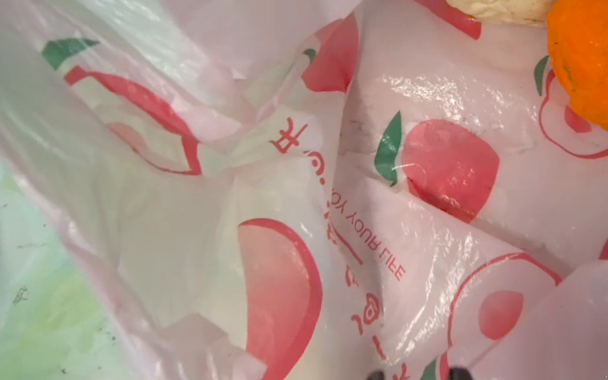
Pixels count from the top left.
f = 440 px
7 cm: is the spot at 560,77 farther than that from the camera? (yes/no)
yes
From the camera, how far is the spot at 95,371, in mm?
250 mm
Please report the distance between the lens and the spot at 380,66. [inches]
8.9 in
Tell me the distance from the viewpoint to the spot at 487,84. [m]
0.208 m
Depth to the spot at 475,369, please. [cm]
18.8 cm
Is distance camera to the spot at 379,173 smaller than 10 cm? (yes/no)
no
